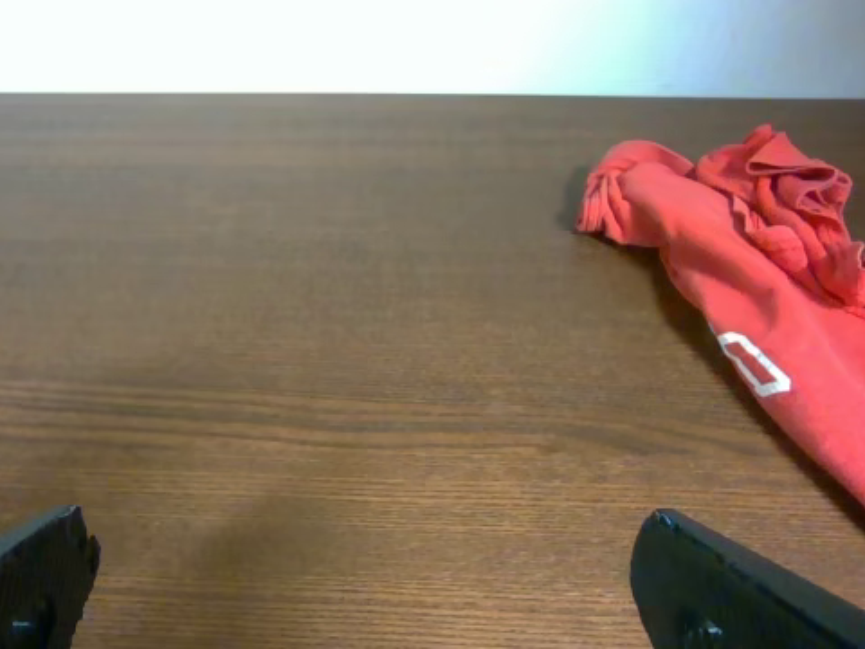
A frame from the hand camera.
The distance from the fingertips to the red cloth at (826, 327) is 30.3 centimetres.
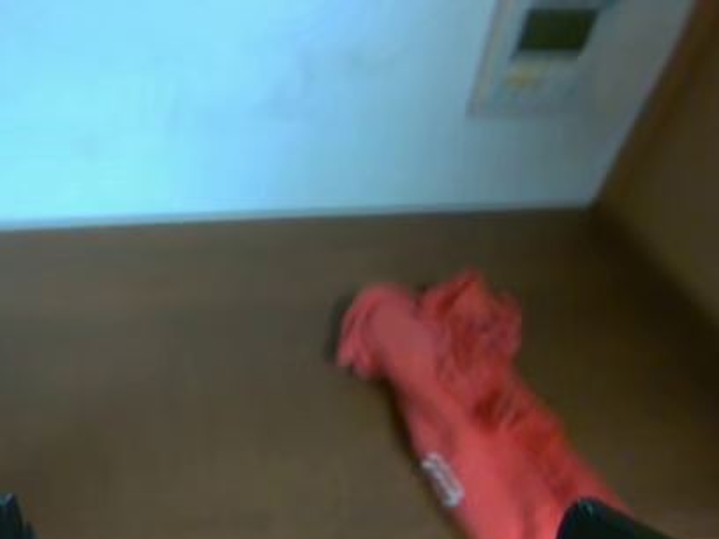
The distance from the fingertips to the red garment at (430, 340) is 43.7 centimetres.
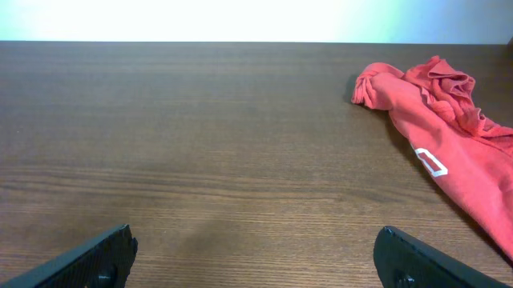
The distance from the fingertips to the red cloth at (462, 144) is 30.4 centimetres.
